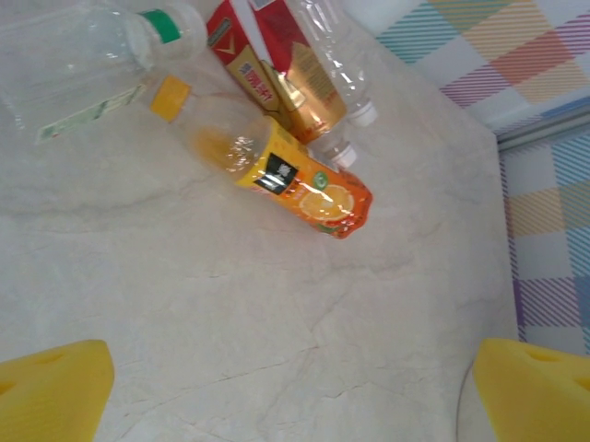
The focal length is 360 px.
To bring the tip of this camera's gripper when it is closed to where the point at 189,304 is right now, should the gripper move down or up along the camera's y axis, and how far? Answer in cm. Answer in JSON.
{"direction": "down", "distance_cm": 2.8}

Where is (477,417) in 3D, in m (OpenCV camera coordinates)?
(0.244, 0.254, 0.465)

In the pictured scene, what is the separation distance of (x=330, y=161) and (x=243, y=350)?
0.583ft

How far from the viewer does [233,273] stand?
305 millimetres

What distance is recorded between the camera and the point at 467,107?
0.68m

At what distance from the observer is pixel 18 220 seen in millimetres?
220

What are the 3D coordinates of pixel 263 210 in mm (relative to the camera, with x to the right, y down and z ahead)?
(-25, -11, 336)

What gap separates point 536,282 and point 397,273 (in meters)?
0.42

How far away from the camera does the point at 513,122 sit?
71.9 cm

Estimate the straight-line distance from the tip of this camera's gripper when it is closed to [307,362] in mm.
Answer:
260

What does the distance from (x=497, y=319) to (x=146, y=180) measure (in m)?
0.58

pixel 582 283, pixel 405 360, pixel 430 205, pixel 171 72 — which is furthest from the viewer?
pixel 582 283

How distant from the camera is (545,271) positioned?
68.2 centimetres

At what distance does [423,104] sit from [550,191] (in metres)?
0.35

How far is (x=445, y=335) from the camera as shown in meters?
0.48

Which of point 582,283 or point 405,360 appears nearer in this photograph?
point 405,360

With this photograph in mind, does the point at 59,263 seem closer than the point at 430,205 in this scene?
Yes

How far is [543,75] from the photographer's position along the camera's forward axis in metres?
0.59

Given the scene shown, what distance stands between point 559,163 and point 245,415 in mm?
749

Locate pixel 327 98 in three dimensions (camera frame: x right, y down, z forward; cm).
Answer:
(3.4, -11.1, 32.6)

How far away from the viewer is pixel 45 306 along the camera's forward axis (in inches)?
8.66

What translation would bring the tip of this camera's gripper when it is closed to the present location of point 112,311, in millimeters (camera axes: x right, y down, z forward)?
(-120, 25, 150)

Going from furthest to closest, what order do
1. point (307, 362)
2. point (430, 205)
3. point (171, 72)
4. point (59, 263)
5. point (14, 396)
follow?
point (430, 205), point (307, 362), point (171, 72), point (59, 263), point (14, 396)

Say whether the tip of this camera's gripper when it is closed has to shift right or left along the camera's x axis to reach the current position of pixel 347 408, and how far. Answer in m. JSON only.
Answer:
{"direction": "right", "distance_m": 0.056}

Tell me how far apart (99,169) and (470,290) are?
0.53m

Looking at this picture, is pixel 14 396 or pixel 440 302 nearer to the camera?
pixel 14 396

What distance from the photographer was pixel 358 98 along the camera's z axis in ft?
1.31
